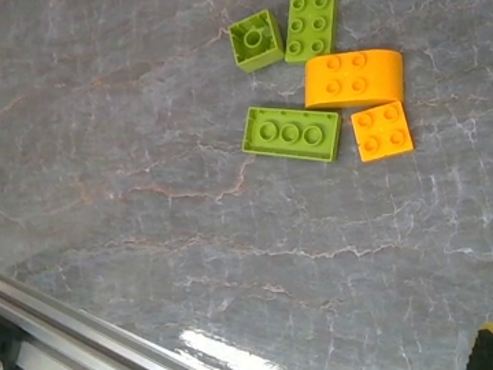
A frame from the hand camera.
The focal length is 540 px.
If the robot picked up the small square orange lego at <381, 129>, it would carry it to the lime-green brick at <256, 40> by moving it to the left in the frame.
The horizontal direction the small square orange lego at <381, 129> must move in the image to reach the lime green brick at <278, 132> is left.
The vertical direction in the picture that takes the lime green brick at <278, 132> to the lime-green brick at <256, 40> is up.
